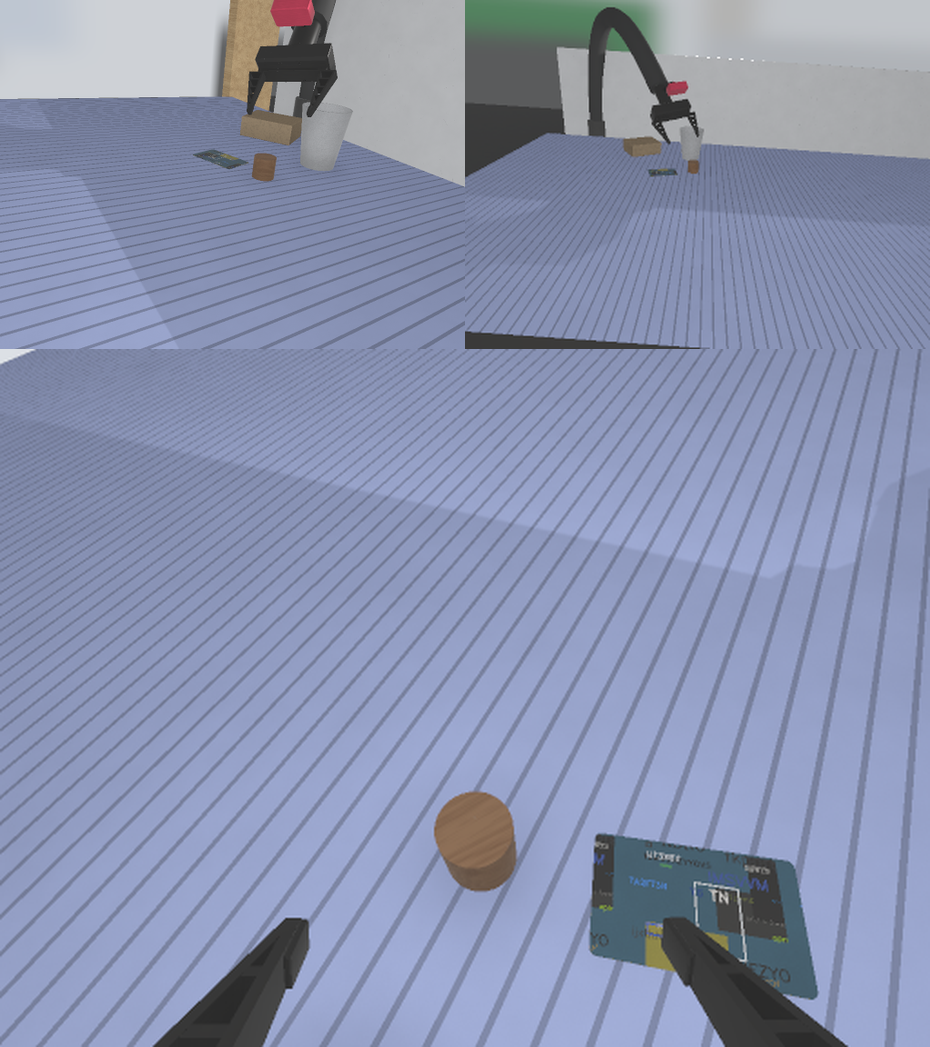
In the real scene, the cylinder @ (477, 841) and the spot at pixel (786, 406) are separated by 51.9 cm, point to point.
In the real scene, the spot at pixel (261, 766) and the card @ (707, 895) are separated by 24.1 cm, point to point.
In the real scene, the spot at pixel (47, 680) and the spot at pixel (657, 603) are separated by 43.8 cm, point to point.
